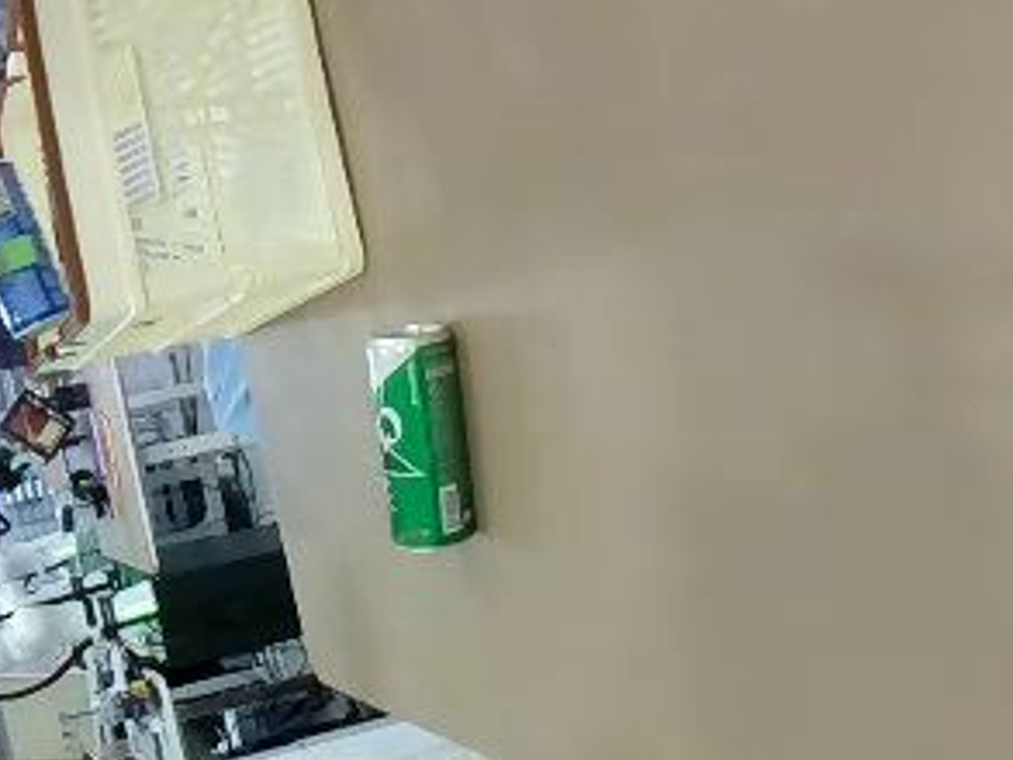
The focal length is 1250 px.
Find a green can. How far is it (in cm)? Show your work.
Position in the image: (416, 357)
Opposite edges: (409, 326), (436, 545)
Span in pixels = √((436 - 409)² + (545 - 326)²) = 221 px
Actual span ≈ 13.1 cm
Depth = focal length × actual span / span in pixels = 1250 × 13.1 / 221 = 74.1 cm
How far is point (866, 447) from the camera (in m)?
0.404
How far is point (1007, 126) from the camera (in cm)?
31.1
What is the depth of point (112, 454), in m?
3.290
